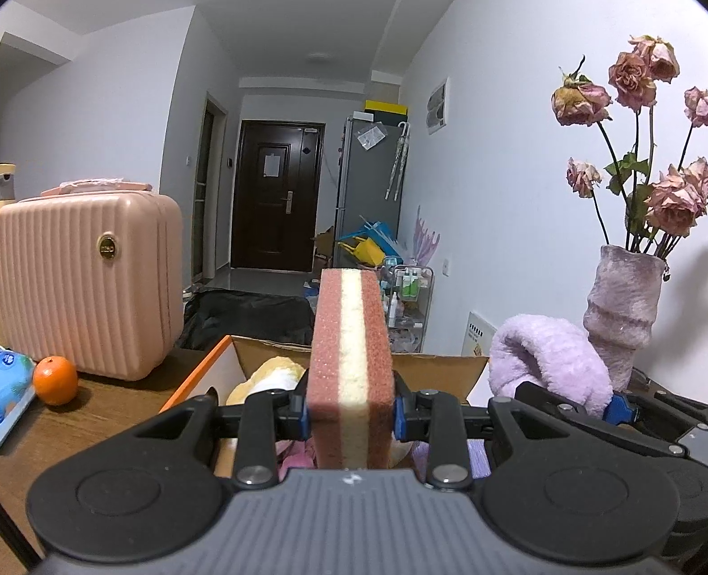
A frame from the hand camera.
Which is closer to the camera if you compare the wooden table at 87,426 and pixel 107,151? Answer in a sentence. Between the wooden table at 87,426 and pixel 107,151, the one that comes first in depth is the wooden table at 87,426.
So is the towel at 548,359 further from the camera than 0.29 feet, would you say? Yes.
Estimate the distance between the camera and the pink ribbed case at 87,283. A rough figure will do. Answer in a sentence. The pink ribbed case at 87,283 is at a depth of 1 foot.
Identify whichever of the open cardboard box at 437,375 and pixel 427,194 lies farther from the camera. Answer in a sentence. Of the open cardboard box at 437,375 and pixel 427,194, the more remote from the camera is pixel 427,194.
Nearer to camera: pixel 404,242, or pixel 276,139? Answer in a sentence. Between pixel 404,242 and pixel 276,139, the one more in the foreground is pixel 404,242.
